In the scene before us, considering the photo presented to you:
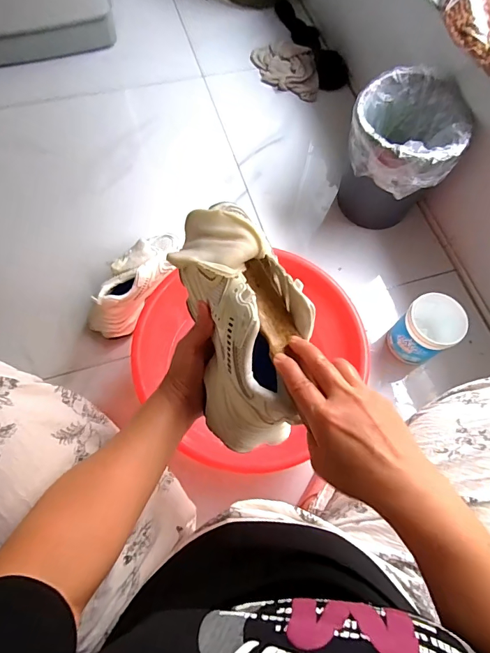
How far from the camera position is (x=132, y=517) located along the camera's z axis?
36.3 cm

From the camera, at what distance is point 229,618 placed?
0.25 metres

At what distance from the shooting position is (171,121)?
1.15m

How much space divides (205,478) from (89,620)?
0.40 meters

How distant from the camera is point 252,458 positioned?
759 mm

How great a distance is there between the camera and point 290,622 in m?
0.24

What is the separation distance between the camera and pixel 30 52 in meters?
1.22

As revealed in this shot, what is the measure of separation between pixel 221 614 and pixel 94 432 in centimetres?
23.1

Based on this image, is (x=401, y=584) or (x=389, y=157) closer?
(x=401, y=584)

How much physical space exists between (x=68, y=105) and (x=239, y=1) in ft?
2.35

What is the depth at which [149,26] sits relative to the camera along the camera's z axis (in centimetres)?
126.6

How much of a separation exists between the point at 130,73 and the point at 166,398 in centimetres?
117.2

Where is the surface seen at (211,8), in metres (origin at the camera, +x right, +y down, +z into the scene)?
(-0.113, -1.061, 1.334)

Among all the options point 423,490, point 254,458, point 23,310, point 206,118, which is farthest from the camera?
point 206,118

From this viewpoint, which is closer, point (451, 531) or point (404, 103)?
point (451, 531)

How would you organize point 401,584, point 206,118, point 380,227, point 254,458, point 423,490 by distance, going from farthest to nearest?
point 206,118 → point 380,227 → point 254,458 → point 401,584 → point 423,490

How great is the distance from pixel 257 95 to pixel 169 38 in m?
0.36

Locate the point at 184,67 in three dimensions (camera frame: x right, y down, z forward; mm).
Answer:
(-182, -783, 1207)

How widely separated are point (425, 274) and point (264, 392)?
0.78 m

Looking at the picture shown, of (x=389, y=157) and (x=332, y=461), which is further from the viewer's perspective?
(x=389, y=157)

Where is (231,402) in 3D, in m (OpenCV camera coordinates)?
(-0.014, 0.077, 0.400)

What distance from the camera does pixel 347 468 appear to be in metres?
0.30

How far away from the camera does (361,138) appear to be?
0.79 m
